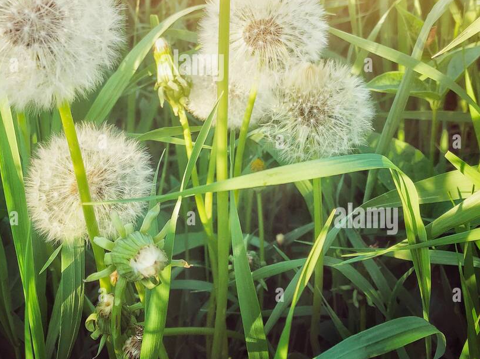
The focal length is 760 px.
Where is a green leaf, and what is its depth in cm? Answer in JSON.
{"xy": [248, 309], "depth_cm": 22.6}
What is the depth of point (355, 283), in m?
0.242
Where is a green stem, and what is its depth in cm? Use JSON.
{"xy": [221, 197], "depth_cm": 22.6}
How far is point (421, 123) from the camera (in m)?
0.260
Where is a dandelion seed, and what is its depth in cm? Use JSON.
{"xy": [32, 25], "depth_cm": 19.4}
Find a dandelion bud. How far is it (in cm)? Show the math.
Pixel: (169, 78)
Endpoints: (158, 39), (177, 114)
Size in pixels = sqrt((177 - 158)^2 + (114 - 39)^2) = 77 px
True size: about 2.2 cm
Distance from the camera = focal length * true size / size in pixels = 760 * 2.2 / 77 = 21.7 cm
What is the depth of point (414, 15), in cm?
25.4
